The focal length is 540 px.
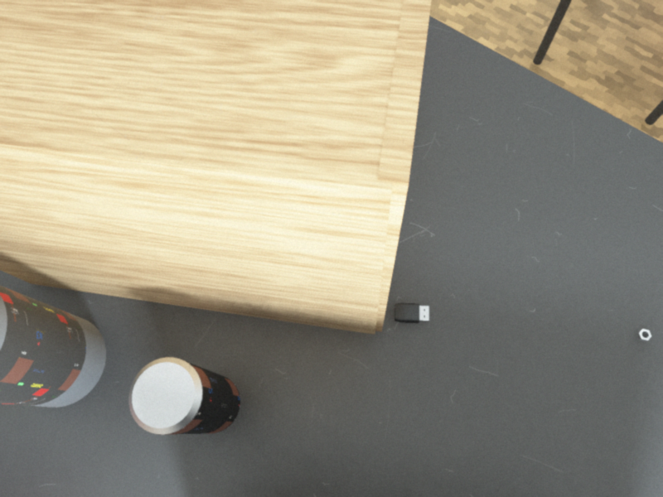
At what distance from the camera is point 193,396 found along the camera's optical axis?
37.8cm

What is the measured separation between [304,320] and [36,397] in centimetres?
23.5

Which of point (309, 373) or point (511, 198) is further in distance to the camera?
point (511, 198)

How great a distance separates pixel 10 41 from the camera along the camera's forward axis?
0.793 feet

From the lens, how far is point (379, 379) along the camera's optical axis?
505 mm

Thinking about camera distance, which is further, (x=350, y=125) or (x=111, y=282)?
(x=111, y=282)

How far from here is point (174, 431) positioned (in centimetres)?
37.5

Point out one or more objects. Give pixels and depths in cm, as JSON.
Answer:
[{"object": "can", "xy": [182, 398], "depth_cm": 37.8}, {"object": "plug", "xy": [411, 312], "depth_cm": 51.5}]

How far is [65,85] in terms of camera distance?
0.232m

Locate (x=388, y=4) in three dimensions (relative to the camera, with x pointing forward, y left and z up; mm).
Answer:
(237, -25, 107)

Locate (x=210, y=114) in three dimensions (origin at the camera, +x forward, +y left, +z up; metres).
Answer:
(0.224, 0.050, 0.055)

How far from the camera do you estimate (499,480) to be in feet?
1.548

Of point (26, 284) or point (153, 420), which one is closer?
point (153, 420)

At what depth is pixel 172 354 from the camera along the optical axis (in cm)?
52.4

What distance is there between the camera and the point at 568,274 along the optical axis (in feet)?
1.729

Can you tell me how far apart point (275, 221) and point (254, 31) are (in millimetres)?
86

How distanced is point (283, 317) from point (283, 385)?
0.209 feet

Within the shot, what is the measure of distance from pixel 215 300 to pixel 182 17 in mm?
286
